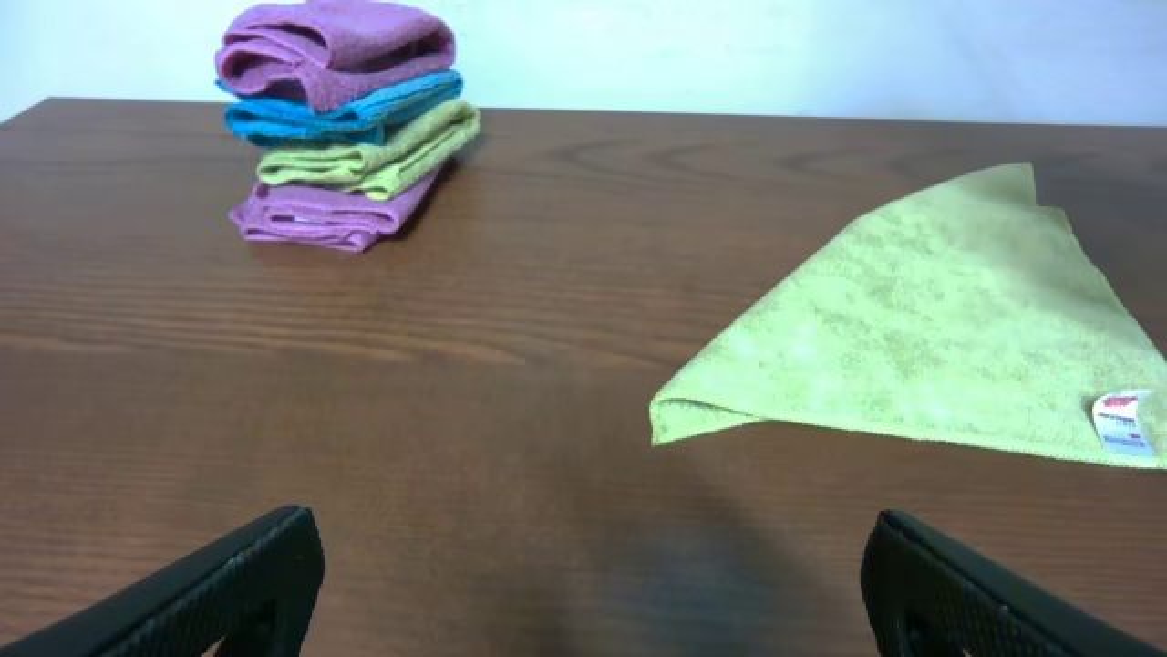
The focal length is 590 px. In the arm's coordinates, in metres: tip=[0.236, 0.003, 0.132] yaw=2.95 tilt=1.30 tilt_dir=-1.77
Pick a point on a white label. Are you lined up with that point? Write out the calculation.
White label: at (1116, 407)
Where the gripper would land, going straight down: below the picture
Error right in the picture ≈ 0.277 m
Error up in the picture ≈ 0.153 m
Picture right, in the arm's axes = (cos(yaw), sin(yaw)) = (cos(2.95), sin(2.95)) = (-0.982, 0.190)
Picture up, in the arm's axes = (-sin(yaw), cos(yaw)) = (-0.190, -0.982)
Move = error right × picture right + error up × picture up = 0.277 × (-0.982, 0.190) + 0.153 × (-0.190, -0.982) = (-0.301, -0.098) m
Target = tip + move = (0.236, 0.003) + (-0.301, -0.098) = (-0.065, -0.095) m
Distance to move = √((-0.301)² + (-0.098)²) = 0.317 m
Lined up (within 0.02 m)? 0.317 ≥ 0.02, so no
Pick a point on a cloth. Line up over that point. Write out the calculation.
Cloth: at (318, 52)
Where the gripper would land, going straight down: below the picture
Error right in the picture ≈ -0.166 m
Error up in the picture ≈ 0.336 m
Picture right, in the arm's axes = (cos(yaw), sin(yaw)) = (cos(2.95), sin(2.95)) = (-0.982, 0.190)
Picture up, in the arm's axes = (-sin(yaw), cos(yaw)) = (-0.190, -0.982)
Move = error right × picture right + error up × picture up = -0.166 × (-0.982, 0.190) + 0.336 × (-0.190, -0.982) = (0.099, -0.361) m
Target = tip + move = (0.236, 0.003) + (0.099, -0.361) = (0.335, -0.358) m
Distance to move = √(0.099² + (-0.361)²) = 0.374 m
Lined up before moving (within 0.02 m)? 0.374 ≥ 0.02, so no
